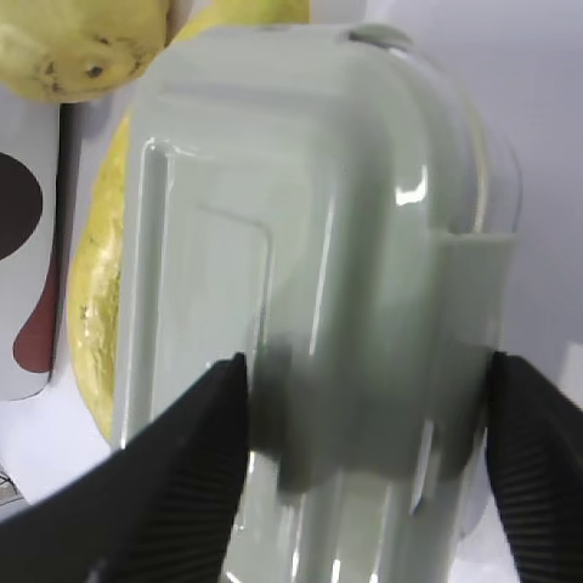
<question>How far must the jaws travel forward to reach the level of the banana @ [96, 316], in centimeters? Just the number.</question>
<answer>10</answer>
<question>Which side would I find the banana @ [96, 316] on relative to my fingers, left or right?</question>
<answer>left</answer>
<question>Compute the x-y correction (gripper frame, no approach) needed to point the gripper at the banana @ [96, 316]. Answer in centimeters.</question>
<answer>left: 10 and down: 3</answer>
